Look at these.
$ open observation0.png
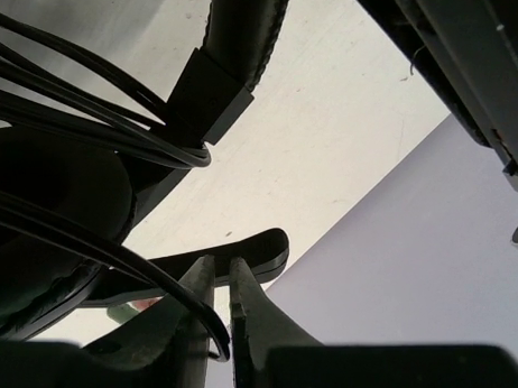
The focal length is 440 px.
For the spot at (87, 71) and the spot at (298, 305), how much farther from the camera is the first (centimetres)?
The gap is 9.5 centimetres.
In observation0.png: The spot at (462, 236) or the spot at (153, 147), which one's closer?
Should be the spot at (153, 147).
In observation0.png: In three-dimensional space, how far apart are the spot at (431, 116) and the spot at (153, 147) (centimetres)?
My estimate is 43.7 centimetres.
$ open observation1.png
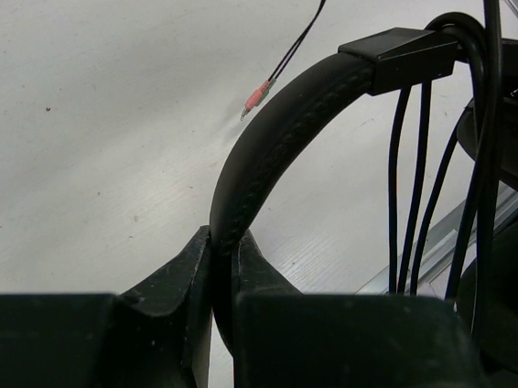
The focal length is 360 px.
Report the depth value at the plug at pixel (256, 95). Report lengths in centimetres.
That's 42.6 centimetres.
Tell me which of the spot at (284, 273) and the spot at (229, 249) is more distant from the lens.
My answer is the spot at (284, 273).
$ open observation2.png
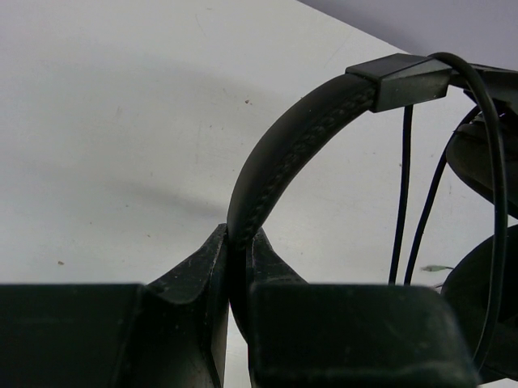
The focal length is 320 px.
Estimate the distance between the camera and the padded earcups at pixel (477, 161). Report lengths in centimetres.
The padded earcups at pixel (477, 161) sit about 12.2 centimetres away.
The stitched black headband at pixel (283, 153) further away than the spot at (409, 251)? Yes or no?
no
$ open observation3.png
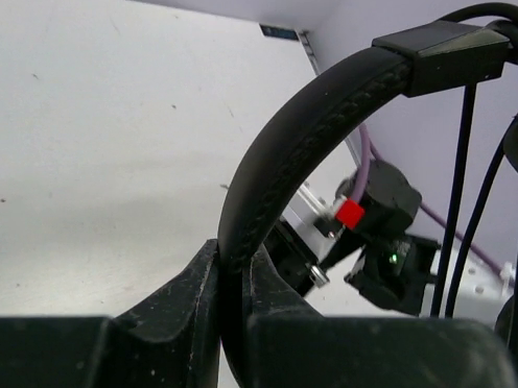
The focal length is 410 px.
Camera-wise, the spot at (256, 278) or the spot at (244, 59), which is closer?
Going with the spot at (256, 278).
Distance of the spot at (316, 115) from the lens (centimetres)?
Depth: 10.1 centimetres.
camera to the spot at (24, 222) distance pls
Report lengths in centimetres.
Maybe 48.4 centimetres.
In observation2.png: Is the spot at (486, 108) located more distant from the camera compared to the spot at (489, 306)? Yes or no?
no
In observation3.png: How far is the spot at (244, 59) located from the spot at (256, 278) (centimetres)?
About 78.1 centimetres.
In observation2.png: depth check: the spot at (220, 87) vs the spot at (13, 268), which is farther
Looks like the spot at (220, 87).
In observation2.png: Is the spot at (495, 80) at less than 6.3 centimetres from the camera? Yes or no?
no
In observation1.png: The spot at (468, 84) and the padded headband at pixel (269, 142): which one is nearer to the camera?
The padded headband at pixel (269, 142), it seems.
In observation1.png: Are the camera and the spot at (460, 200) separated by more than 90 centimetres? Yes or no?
no
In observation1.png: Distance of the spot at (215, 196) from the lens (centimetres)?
Roughly 12.3 centimetres.
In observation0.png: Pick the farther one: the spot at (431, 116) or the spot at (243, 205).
I'd go with the spot at (431, 116).
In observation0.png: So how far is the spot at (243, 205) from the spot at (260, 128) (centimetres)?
Around 9.5 centimetres, point to point.
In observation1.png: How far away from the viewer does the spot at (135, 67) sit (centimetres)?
It's about 39.7 centimetres away.
